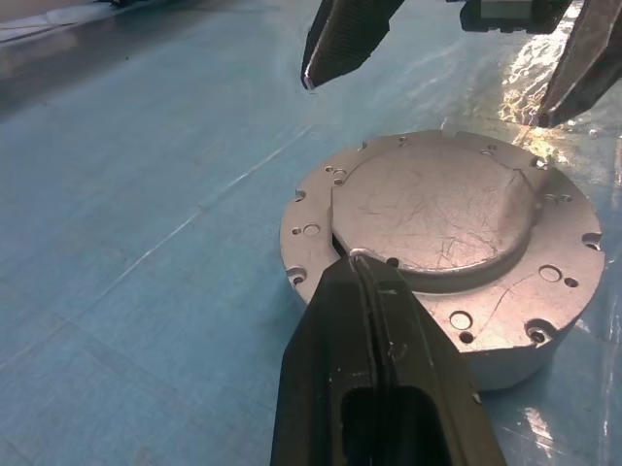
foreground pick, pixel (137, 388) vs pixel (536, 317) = pixel (536, 317)
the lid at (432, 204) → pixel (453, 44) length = 10 in
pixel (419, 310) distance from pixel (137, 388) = 4 in
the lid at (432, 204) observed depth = 5 in
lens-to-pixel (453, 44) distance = 12 in
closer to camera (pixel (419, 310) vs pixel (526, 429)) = pixel (419, 310)
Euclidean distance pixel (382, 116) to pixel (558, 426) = 7 in
